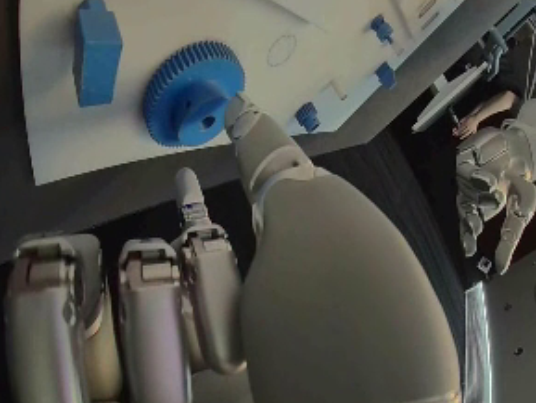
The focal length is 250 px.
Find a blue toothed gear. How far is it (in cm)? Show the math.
Pixel: (190, 93)
Edge pixels: (164, 146), (218, 44)
Size in the image = √((218 - 164)² + (146 - 44)²) = 115 px
True size ≈ 5.3 cm
Distance from the camera = focal length × true size / size in the image = 250 × 5.3 / 115 = 11.5 cm
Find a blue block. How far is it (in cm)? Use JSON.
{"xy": [97, 38], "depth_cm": 5.6}
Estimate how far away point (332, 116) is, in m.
0.32
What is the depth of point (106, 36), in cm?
5.8
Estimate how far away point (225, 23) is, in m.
0.11
